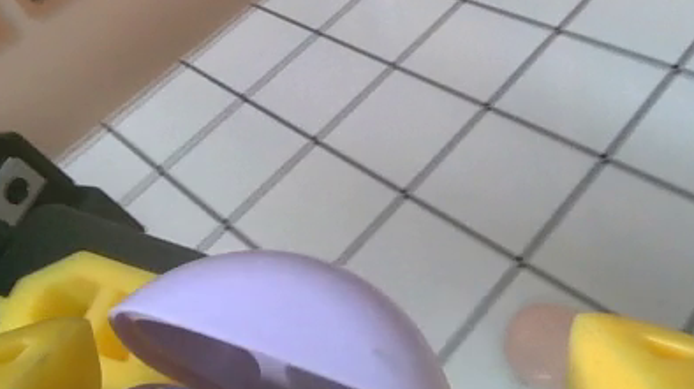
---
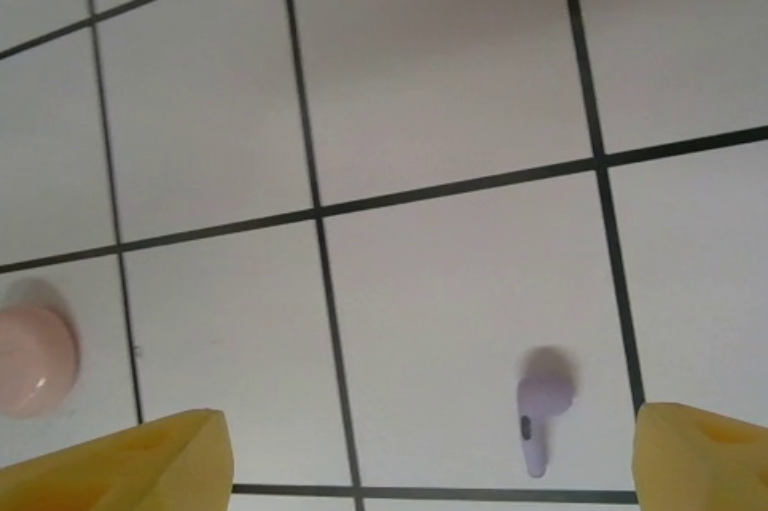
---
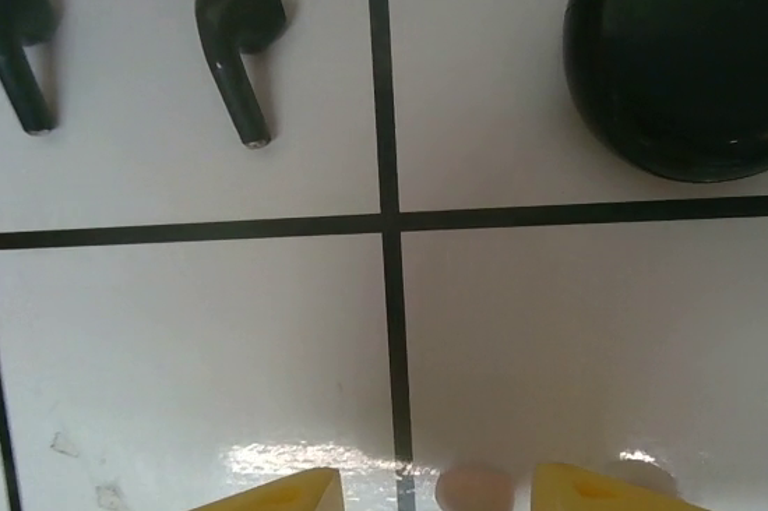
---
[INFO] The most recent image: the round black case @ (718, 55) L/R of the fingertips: Right.
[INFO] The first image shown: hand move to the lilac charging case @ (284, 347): Left 1 cm, up 1 cm, back 1 cm.
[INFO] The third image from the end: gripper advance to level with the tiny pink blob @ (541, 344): 22 cm.
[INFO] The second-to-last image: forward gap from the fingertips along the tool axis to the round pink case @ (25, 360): 14 cm.
